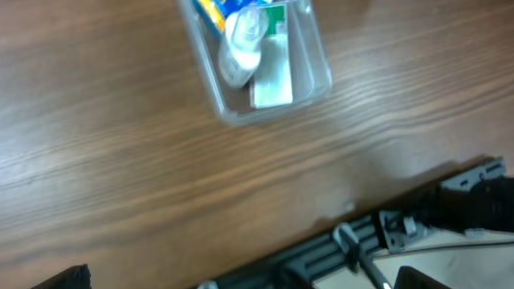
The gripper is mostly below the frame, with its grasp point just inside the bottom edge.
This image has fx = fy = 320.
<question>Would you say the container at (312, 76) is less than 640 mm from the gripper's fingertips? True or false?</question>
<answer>true</answer>
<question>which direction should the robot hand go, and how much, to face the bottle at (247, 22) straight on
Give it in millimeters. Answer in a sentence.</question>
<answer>In its own frame, the gripper should go toward the bottle at (247, 22) by 3 mm to the right and 67 mm up.</answer>
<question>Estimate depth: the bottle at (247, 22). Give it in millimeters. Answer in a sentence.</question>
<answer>From the look of it, the bottle at (247, 22) is 293 mm from the camera.</answer>
